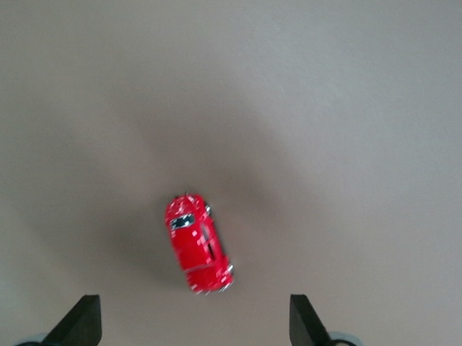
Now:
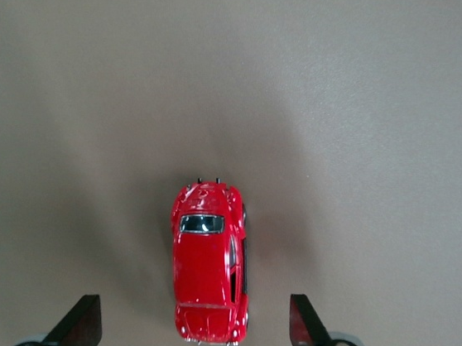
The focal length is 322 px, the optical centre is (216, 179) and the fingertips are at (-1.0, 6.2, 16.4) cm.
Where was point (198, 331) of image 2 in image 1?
[200, 285]
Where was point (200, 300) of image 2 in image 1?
[194, 266]
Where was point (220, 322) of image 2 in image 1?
[211, 276]
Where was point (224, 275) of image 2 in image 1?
[203, 247]
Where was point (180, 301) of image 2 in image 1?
[184, 269]
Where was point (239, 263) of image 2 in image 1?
[212, 237]
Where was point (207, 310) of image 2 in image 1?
[201, 271]
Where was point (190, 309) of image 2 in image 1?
[191, 273]
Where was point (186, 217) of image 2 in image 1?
[173, 220]
